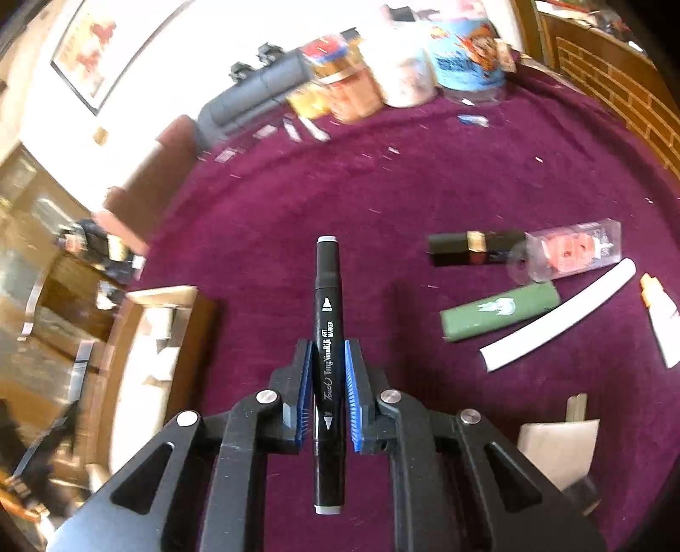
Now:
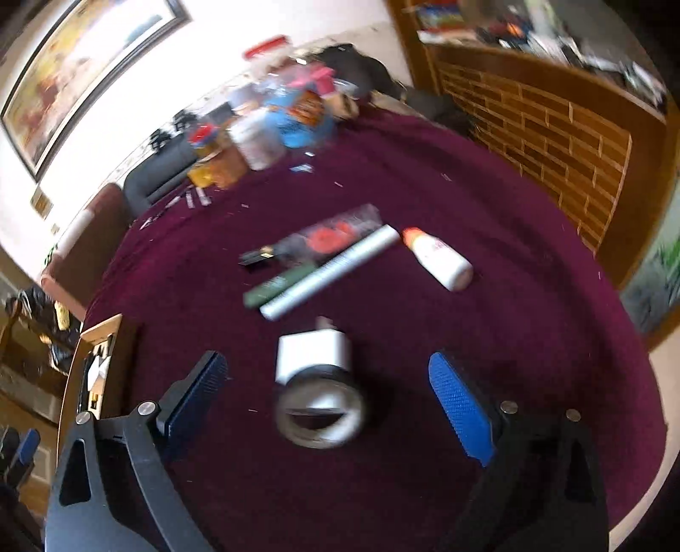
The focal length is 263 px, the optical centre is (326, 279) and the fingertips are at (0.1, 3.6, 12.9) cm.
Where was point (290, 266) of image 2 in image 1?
[523, 283]
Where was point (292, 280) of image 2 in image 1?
[528, 309]
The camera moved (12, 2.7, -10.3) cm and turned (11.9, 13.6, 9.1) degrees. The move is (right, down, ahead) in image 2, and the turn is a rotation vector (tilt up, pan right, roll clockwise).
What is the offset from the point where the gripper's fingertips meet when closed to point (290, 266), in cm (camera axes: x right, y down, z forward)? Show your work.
In image 1: (523, 283)
Lens distortion: too large to triangulate
Estimated depth ≈ 26.1 cm
Right of the camera = (x − centre x) × depth / focal length = (290 − 326) × 26.1 / 263 = -3.6 cm
Down from the camera = (y − centre y) × depth / focal length = (266 − 279) × 26.1 / 263 = -1.3 cm
Offset = (right, down, depth) − fingertips = (-3.6, -1.3, 26.1) − (0.1, 3.6, 12.9) = (-3.7, -4.9, 13.2) cm
Between the fingers? no
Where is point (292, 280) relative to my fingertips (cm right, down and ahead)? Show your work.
In image 1: (528, 309)
Lens distortion: too large to triangulate
Estimated depth ≈ 24.5 cm
Right of the camera = (x − centre x) × depth / focal length = (292 − 326) × 24.5 / 263 = -3.2 cm
Down from the camera = (y − centre y) × depth / focal length = (280 − 279) × 24.5 / 263 = 0.1 cm
Offset = (right, down, depth) − fingertips = (-3.2, 0.1, 24.5) − (0.1, 3.6, 12.9) = (-3.3, -3.5, 11.6) cm
Between the fingers? no
